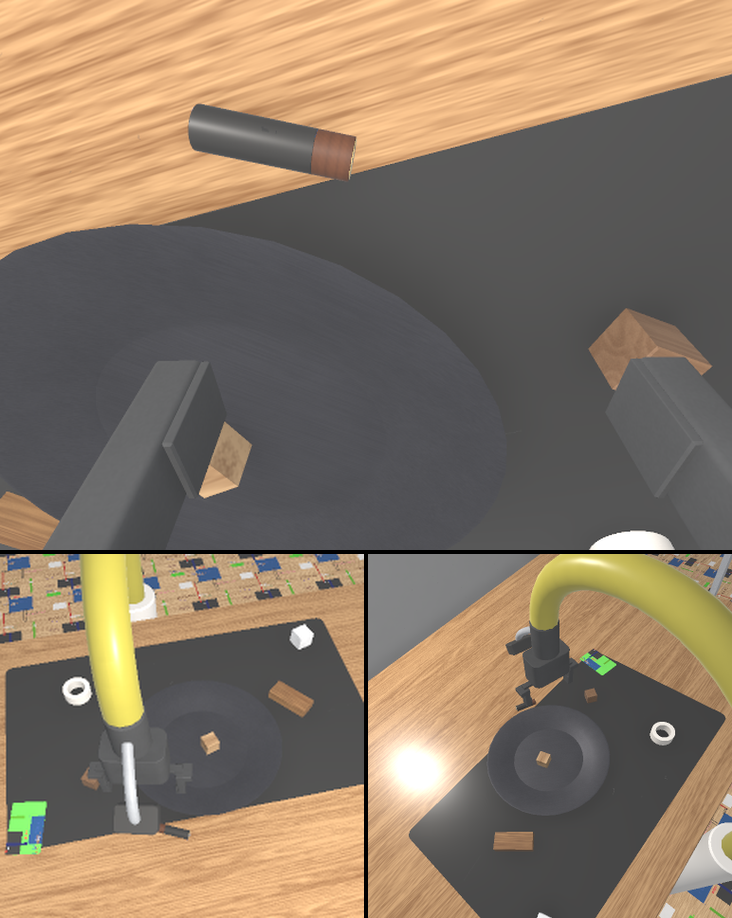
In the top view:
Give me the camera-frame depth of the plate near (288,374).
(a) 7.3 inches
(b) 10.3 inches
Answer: a
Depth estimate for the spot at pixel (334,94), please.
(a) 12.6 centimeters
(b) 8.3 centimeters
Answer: a
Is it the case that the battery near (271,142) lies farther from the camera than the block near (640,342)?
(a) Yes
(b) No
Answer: b
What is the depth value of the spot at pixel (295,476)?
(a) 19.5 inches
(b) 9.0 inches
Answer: b
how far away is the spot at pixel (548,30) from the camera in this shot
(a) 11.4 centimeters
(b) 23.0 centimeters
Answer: a
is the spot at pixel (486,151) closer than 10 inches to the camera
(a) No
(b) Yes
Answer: b
